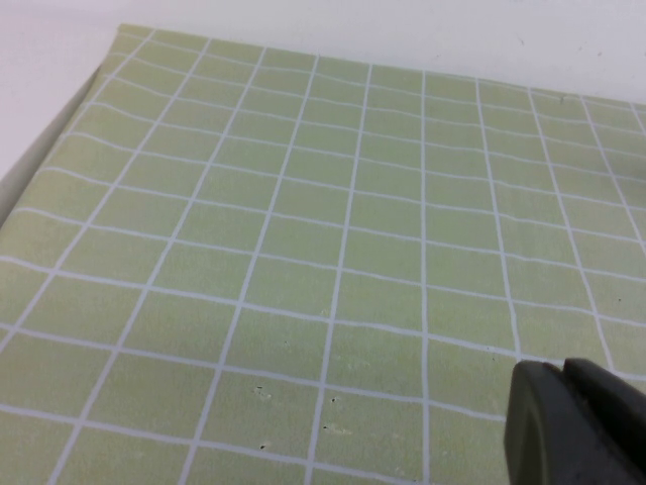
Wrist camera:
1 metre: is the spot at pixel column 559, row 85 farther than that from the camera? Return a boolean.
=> False
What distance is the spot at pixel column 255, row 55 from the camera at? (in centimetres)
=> 60.7 centimetres.
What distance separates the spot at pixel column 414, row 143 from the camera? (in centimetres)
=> 53.1 centimetres.
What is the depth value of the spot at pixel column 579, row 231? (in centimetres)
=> 47.2 centimetres.
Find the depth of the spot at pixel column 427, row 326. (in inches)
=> 14.7 inches.
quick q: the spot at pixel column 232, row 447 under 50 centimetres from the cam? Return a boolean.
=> True
